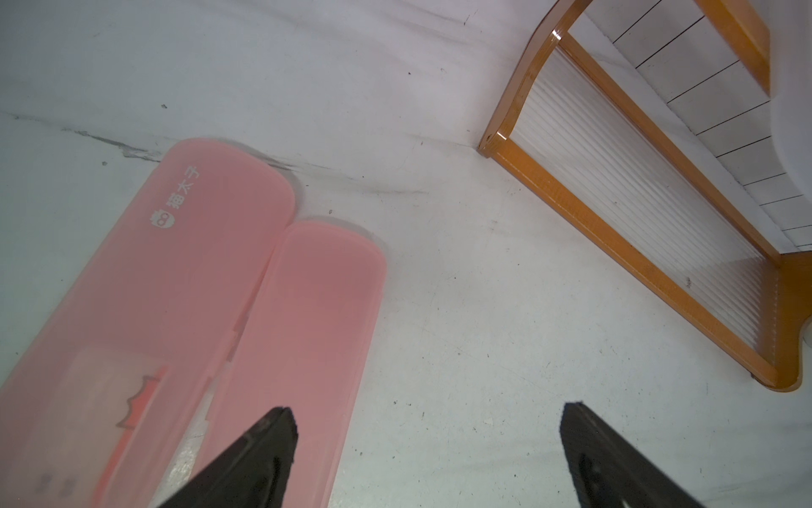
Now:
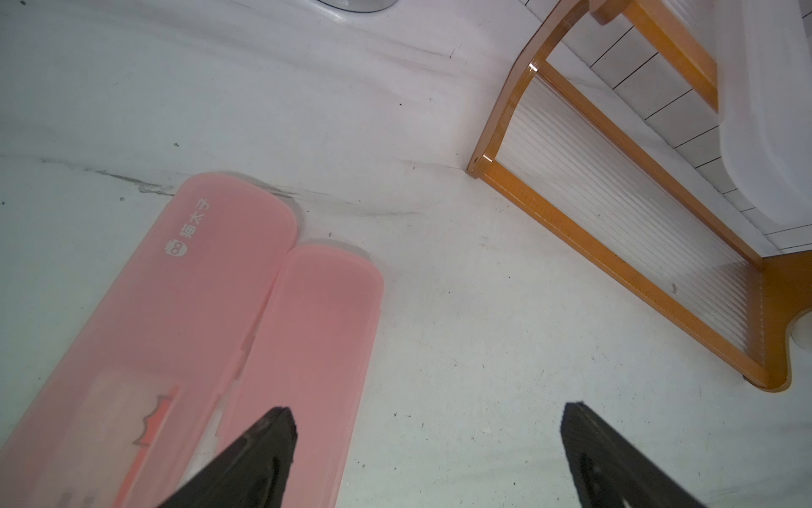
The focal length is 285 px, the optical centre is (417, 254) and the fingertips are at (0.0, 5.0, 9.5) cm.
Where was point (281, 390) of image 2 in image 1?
[277, 376]
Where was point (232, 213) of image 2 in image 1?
[224, 183]
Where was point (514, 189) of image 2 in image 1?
[527, 171]
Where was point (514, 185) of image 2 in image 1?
[528, 166]
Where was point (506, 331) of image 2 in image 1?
[512, 321]
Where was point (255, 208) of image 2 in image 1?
[249, 179]
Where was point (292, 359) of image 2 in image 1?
[288, 343]
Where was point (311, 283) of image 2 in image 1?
[309, 263]
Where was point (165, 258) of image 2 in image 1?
[151, 230]
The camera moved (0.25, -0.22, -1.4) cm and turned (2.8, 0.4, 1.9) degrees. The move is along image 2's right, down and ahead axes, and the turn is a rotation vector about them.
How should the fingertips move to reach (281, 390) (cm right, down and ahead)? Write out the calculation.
Match in image 1: (277, 376)
Lens distortion: small
Without the rotation = (277, 376) rotated by (-2.8, -0.4, -1.9) degrees = (276, 398)
Disparity in y = 398 - 390 = 8 px, too small to triangulate
Depth by eye: about 18.2 cm
Right of the camera: about -8.7 cm
Down from the camera: about 8.1 cm
From the fingertips = (right, down, depth) - fingertips = (-8.7, 8.1, 18.2) - (0.0, 5.0, 9.5) = (-8.7, 3.1, 8.7) cm
Between the fingers? no
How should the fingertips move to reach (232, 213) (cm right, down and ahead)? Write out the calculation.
Match in image 1: (224, 183)
Lens distortion: small
Without the rotation = (224, 183) rotated by (-2.8, -0.4, -1.9) degrees = (221, 204)
Disparity in x = 221 - 232 = -11 px
Pixels from centre = 221 - 417 = -196 px
Depth = (focal length * move right - pixels from centre * move ahead) / disparity = (285 * 0.25 - (-196) * (-1.4)) / (-11) = (71.25 - 274.4) / (-11) = -203.15 / (-11) = 18.5 cm
Right of the camera = (x - centre x) * depth / focal length = (232 - 417) * 18.5 / 285 = -12.0 cm
Down from the camera = (y - centre y) * depth / focal length = (213 - 254) * 18.5 / 285 = -2.7 cm
From the fingertips = (right, down, depth) - fingertips = (-12.0, -2.7, 18.5) - (0.0, 5.0, 9.5) = (-12.0, -7.7, 9.0) cm
Between the fingers? no
